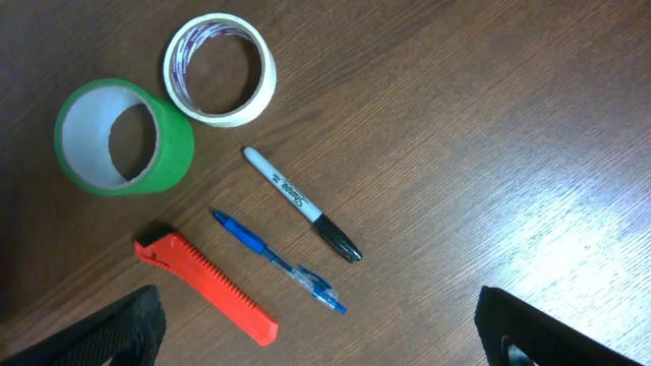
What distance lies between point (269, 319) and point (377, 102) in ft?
0.692

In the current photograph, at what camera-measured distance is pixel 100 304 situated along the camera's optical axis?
30.4 cm

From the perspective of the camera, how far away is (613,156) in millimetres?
271

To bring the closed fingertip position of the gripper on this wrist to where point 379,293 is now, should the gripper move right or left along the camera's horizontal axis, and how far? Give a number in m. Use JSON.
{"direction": "right", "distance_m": 0.050}

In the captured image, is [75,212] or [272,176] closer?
[272,176]

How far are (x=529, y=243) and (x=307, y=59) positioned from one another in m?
0.246

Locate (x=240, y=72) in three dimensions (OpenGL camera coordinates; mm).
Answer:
(-73, 98, -293)

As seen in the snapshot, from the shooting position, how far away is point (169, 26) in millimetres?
298

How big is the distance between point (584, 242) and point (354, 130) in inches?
8.42

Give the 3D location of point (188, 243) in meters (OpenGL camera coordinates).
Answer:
(-0.121, -0.055, -0.297)

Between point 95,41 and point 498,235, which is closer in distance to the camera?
point 498,235

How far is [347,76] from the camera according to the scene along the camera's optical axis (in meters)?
0.286

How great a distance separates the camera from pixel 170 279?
29.9 centimetres

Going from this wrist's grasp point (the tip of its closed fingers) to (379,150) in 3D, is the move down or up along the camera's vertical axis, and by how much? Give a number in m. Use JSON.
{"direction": "up", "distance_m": 0.062}

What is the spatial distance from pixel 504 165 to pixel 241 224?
23.2 cm

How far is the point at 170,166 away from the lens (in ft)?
0.874

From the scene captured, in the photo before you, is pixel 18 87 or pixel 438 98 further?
pixel 18 87

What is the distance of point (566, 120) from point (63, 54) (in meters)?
0.452

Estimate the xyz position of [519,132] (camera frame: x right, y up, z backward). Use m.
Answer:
(0.166, 0.042, -0.276)

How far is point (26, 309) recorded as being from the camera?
0.309m

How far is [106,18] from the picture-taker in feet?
0.992

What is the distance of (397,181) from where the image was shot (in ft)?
0.931

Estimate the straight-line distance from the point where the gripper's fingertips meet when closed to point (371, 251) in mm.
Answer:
197

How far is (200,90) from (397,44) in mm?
178

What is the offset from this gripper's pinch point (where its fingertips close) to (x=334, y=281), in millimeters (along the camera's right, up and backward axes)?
(10, -51, -193)
